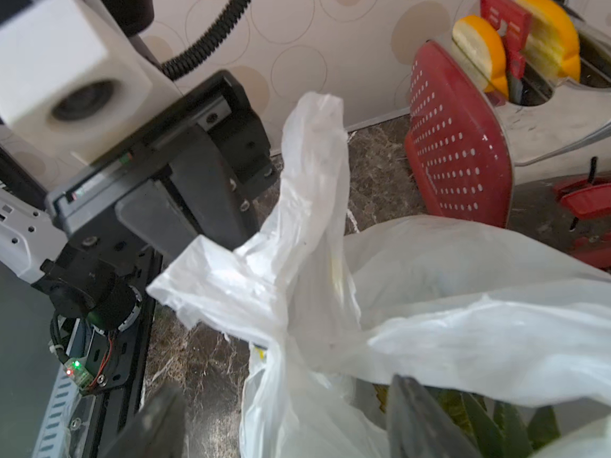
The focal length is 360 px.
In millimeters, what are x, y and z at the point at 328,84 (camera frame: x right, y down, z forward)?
(43, -254, 652)

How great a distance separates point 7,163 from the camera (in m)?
0.641

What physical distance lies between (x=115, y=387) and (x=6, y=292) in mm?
331

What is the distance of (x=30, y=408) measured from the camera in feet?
1.531

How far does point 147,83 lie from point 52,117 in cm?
2.7

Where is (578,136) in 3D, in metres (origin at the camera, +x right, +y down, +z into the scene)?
(0.227, -0.073, 0.303)

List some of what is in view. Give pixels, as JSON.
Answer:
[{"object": "loose handle", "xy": [317, 142]}, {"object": "knot", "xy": [284, 338]}]

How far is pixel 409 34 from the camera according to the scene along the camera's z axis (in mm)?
611

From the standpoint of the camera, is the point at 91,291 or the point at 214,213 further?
the point at 91,291

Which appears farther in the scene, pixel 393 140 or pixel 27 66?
pixel 393 140

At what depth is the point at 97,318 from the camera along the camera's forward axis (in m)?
0.462

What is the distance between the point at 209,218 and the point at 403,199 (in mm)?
432

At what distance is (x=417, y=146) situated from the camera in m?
0.518

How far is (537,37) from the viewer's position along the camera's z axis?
34.2 cm

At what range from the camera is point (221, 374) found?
0.441 metres

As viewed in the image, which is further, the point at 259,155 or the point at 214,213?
the point at 259,155

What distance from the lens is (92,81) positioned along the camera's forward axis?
8.4cm

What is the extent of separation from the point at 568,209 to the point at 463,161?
97mm
